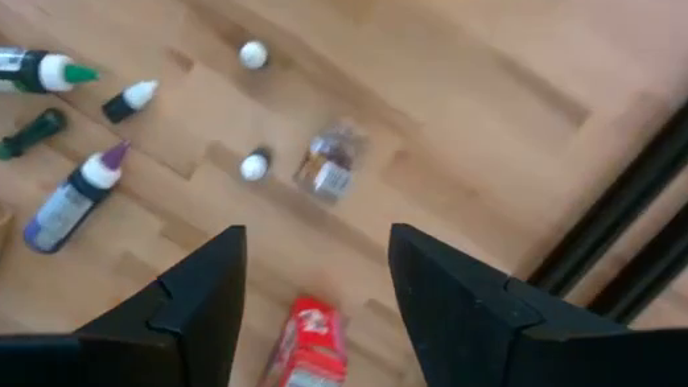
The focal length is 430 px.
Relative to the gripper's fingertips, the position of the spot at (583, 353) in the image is lower.
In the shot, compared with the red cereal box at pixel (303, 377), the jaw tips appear higher.
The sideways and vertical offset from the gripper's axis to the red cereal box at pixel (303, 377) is 1 mm to the right and 189 mm down.
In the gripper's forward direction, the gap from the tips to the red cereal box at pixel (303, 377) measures 140 mm.
